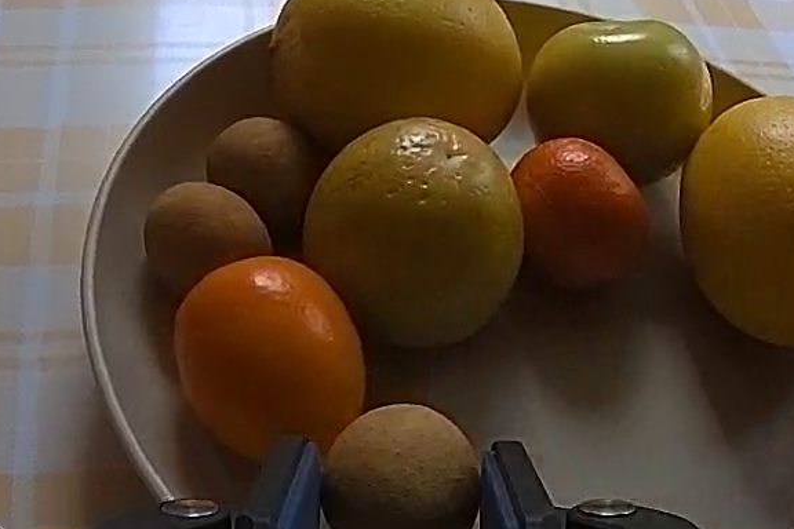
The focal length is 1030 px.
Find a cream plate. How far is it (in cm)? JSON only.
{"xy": [630, 390], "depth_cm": 22.3}
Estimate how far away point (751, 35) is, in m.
0.34
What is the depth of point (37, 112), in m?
0.27
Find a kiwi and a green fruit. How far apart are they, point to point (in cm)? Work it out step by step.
Kiwi: pixel (400, 477), depth ≈ 14.4 cm
Green fruit: pixel (415, 210), depth ≈ 19.8 cm
Difference in the image plane ≈ 3.9 cm
Depth difference = 19.8 - 14.4 = 5.4 cm
Total distance = √(difference in the image plane² + depth difference²) = √(3.9² + 5.4²) = 6.7 cm
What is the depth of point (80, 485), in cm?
19.3
